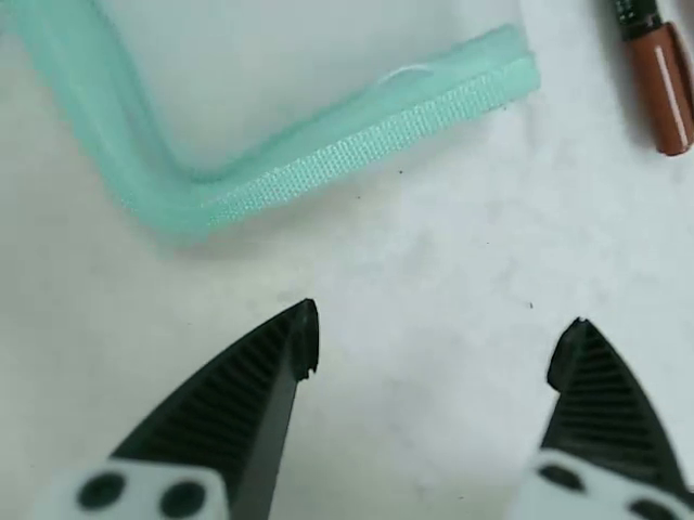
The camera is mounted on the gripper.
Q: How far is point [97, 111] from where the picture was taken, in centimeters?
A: 16.7
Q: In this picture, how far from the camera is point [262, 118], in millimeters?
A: 172
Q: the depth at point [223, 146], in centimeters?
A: 17.7
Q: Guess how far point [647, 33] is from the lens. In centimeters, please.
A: 15.0
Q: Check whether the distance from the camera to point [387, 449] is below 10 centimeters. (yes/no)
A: no
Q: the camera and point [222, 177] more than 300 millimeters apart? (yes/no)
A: no
